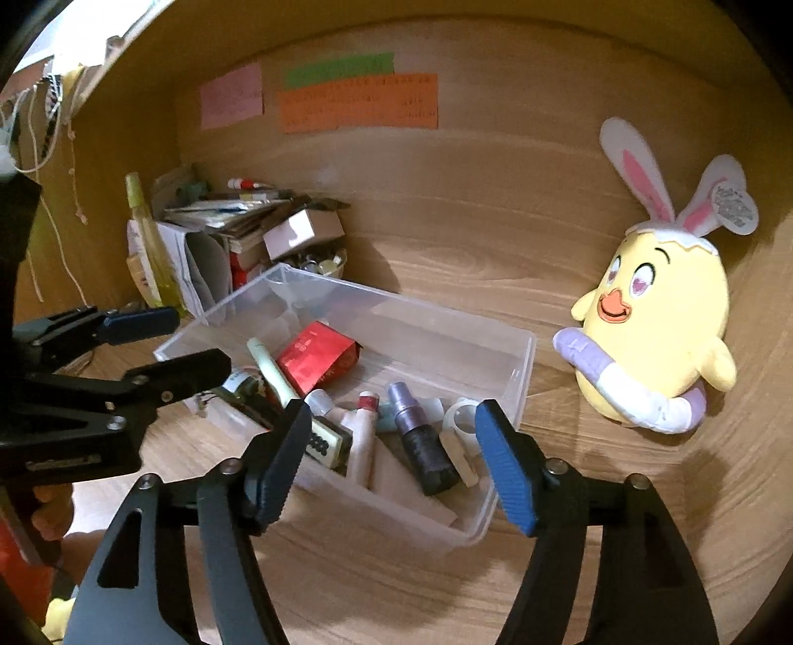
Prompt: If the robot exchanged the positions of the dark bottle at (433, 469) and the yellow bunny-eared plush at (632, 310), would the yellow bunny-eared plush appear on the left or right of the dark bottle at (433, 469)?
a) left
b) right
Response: a)

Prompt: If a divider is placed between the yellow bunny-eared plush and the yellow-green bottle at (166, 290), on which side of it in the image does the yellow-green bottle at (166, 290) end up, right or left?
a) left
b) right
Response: a)

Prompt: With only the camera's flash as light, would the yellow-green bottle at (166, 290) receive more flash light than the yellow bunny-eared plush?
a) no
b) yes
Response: a)

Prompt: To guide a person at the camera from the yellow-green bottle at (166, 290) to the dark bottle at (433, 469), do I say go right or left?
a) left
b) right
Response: b)

